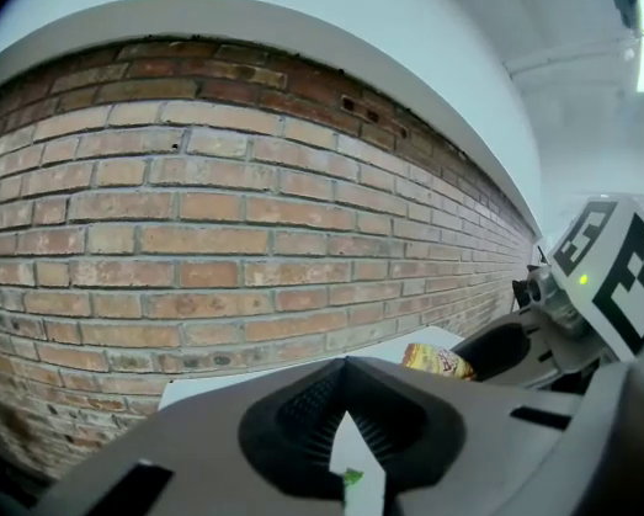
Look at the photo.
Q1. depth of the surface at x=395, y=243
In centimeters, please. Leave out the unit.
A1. 48.6

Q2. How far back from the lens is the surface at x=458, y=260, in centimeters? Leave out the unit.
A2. 65.1

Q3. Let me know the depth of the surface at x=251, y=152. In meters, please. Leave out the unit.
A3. 0.321

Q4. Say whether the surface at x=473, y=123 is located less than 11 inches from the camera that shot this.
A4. no

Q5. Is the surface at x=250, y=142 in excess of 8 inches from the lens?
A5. yes

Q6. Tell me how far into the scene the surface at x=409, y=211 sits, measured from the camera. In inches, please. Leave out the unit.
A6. 19.6

